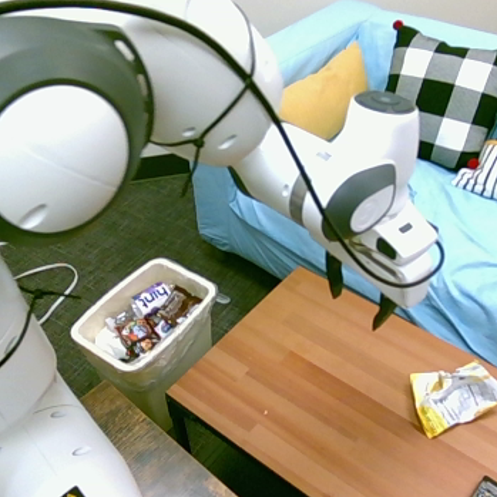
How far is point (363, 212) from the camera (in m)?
0.588
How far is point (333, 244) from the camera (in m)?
0.791
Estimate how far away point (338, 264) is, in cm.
82.1
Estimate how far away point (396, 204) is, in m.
0.662
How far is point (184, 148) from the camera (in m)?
0.400
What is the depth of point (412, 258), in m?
0.668
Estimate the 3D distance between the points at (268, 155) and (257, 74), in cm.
23.6
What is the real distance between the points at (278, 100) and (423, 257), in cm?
35.2
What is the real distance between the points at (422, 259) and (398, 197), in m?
0.086
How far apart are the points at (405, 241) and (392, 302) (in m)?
0.132
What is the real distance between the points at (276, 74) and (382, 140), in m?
0.219
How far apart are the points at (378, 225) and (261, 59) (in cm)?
33.6
